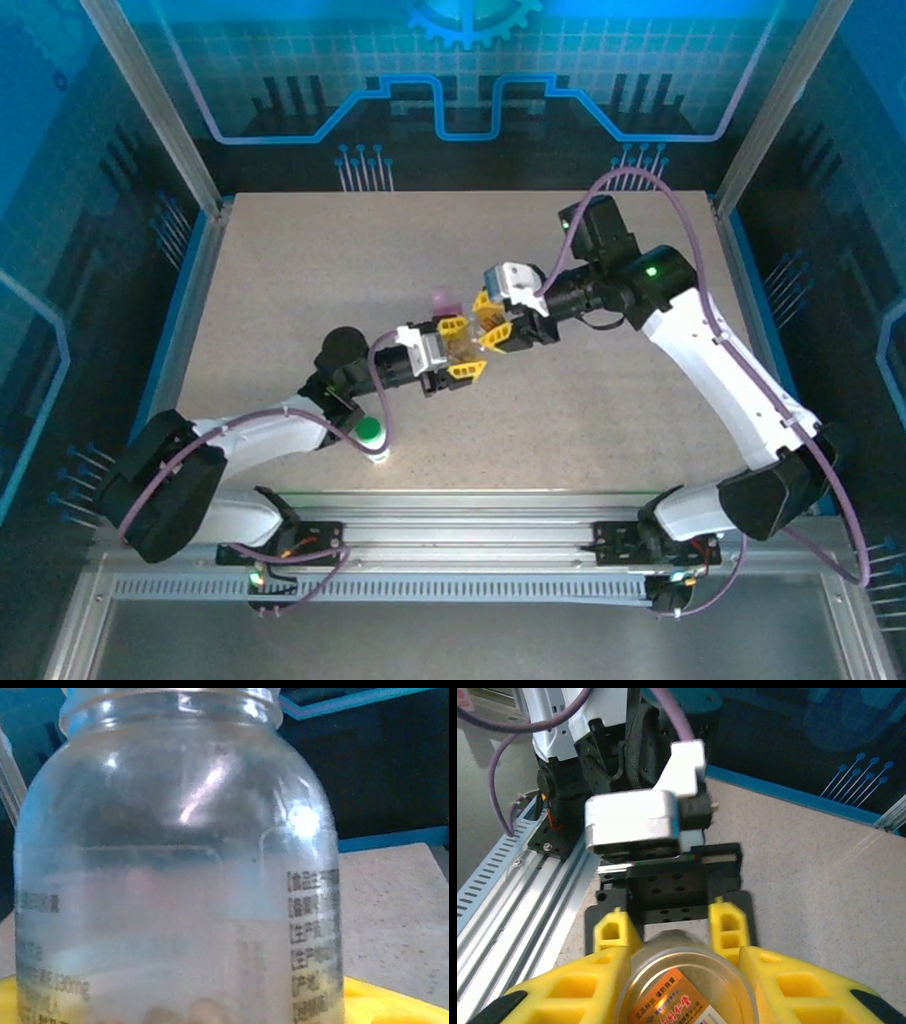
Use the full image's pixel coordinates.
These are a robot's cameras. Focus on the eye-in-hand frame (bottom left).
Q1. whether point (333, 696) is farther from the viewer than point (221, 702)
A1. yes

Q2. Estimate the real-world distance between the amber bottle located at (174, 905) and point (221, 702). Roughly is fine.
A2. Somewhere around 30 millimeters.

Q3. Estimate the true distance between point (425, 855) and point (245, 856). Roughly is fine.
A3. Around 597 millimeters.

